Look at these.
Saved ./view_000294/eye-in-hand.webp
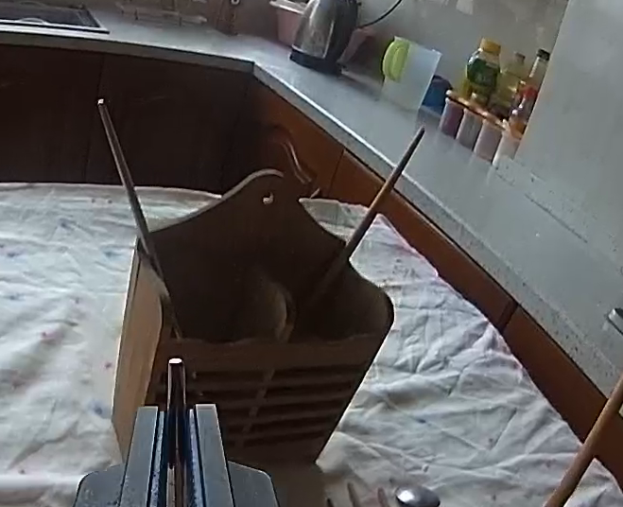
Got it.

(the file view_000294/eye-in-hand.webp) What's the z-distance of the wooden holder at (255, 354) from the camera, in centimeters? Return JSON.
{"answer_cm": 31.2}
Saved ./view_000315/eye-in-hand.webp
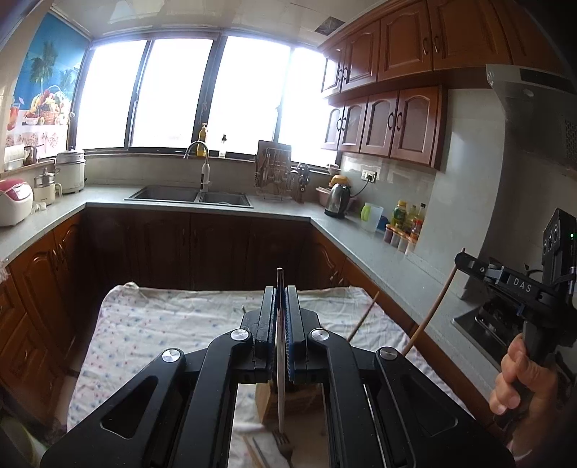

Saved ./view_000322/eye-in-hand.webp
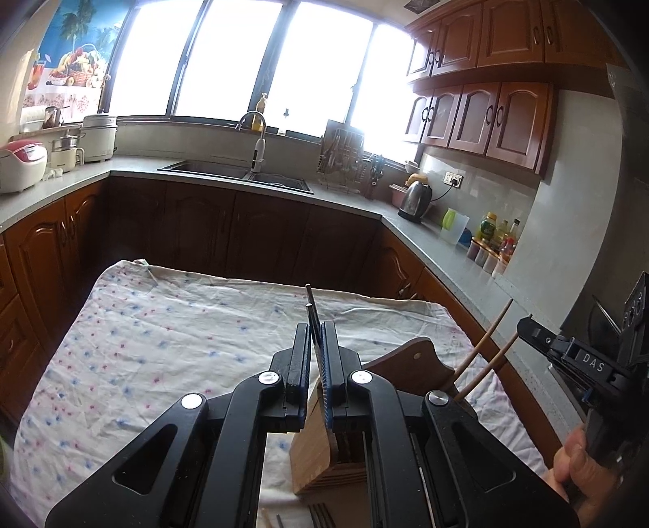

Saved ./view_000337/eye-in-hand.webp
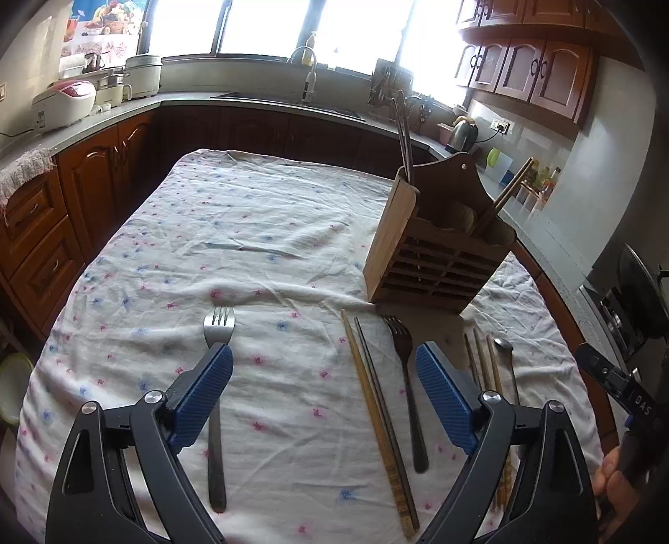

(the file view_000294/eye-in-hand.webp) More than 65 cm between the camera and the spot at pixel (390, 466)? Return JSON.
{"answer": false}
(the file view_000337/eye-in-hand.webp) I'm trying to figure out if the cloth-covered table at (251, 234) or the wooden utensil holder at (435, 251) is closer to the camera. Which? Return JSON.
{"answer": "wooden utensil holder"}
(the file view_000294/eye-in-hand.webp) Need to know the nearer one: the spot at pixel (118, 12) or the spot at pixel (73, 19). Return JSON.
{"answer": "spot at pixel (73, 19)"}
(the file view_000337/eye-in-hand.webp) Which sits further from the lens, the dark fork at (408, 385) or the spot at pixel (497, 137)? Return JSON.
{"answer": "spot at pixel (497, 137)"}
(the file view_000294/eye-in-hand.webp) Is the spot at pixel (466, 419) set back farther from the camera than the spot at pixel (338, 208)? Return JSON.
{"answer": false}
